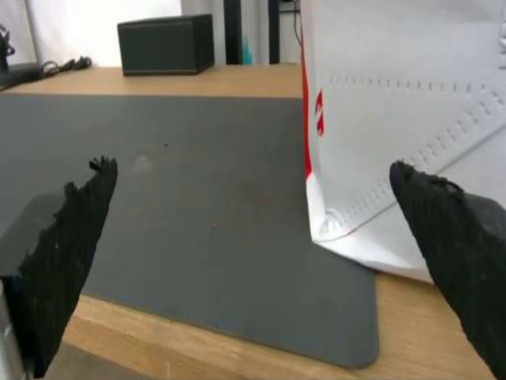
Which is at less depth: the black box or the bag? Answer in a sentence.
That would be the bag.

dist the black box seen at (174, 45) to the bag seen at (423, 41)? (in millimeters) Tell me briefly.
Around 632 mm.

Looking at this picture, how long is the black box? (in millimeters) Tell me briefly.
About 229 mm, I think.

